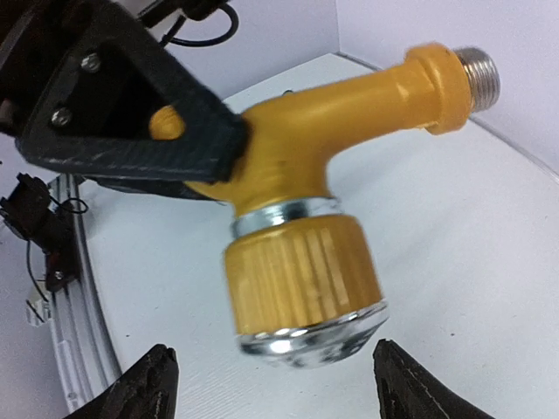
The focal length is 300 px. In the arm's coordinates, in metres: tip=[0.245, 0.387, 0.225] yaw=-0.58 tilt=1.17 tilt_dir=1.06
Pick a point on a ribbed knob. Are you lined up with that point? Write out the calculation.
Ribbed knob: at (301, 284)
Going straight down, the gripper lands at: (279, 360)
Offset right in the image: about 0.011 m
Offset up in the image: about 0.007 m
Image right, in the arm's axes = (cos(yaw), sin(yaw)) = (cos(-0.58), sin(-0.58)) = (0.836, -0.548)
Image up, in the arm's axes = (-sin(yaw), cos(yaw)) = (0.548, 0.836)
Move = offset right * image right + offset up * image up = 0.011 * (0.836, -0.548) + 0.007 * (0.548, 0.836) = (0.013, 0.000) m
New position = tip + move = (0.245, 0.387) + (0.013, 0.000) = (0.258, 0.387) m
Length of the move = sqrt(0.013^2 + 0.000^2) = 0.013 m
Lined up (within 0.02 m)? 0.013 < 0.02, so yes
